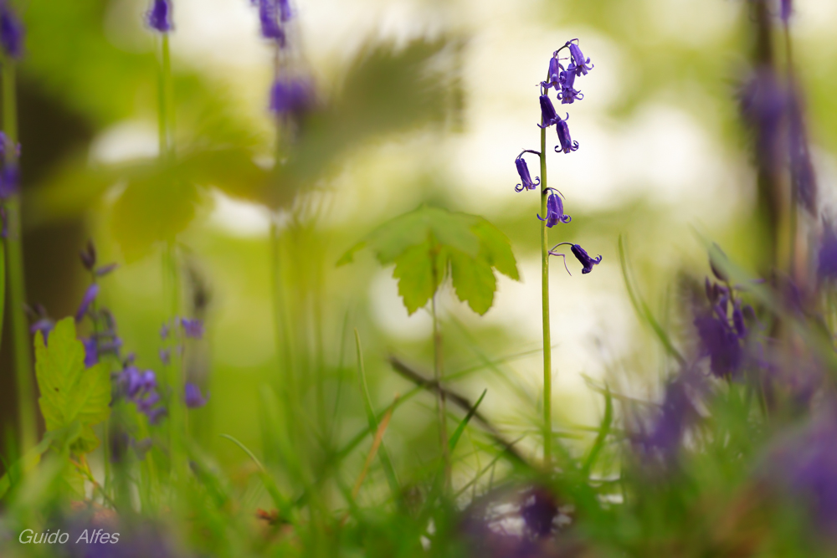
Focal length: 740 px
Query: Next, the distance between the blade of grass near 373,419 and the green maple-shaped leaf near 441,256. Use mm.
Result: Best guess: 101 mm.
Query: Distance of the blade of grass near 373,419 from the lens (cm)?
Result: Its depth is about 39.8 cm.
